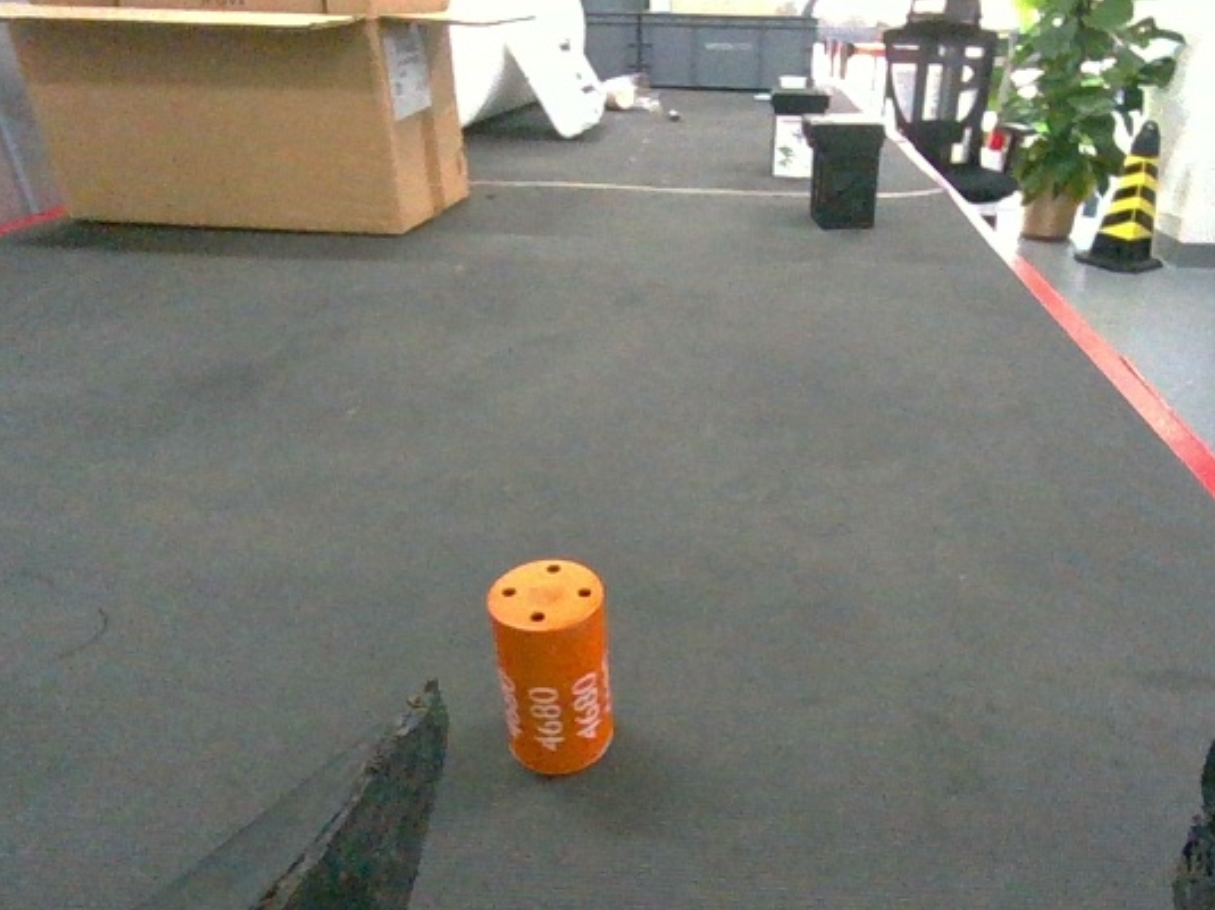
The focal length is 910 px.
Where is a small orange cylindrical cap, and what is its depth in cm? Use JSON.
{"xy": [555, 668], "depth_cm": 35.2}
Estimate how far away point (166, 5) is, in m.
1.076
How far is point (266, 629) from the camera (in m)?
0.464
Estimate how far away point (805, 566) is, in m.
0.525
